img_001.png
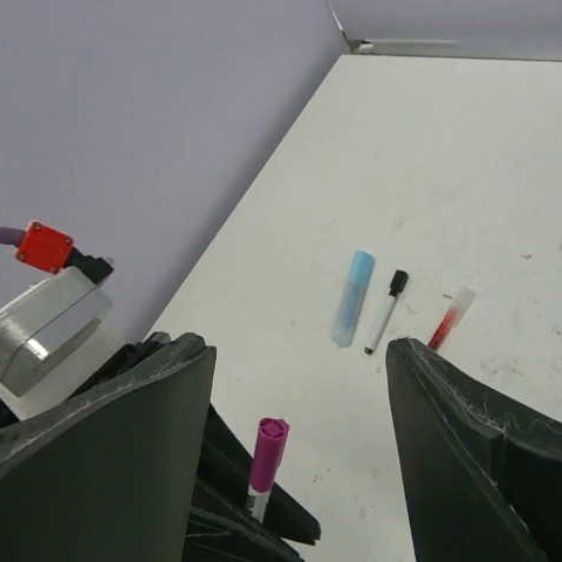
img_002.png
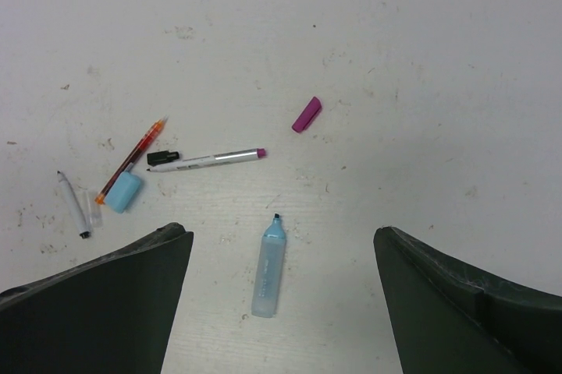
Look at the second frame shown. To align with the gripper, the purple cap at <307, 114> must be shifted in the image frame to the left.
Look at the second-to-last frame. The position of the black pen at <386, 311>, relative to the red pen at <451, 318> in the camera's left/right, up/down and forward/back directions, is 0.064 metres to the left, 0.006 metres up and 0.042 metres forward.
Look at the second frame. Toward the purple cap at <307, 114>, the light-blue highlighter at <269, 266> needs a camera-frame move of 0.040 metres to the right, 0.159 metres up and 0.025 metres forward.
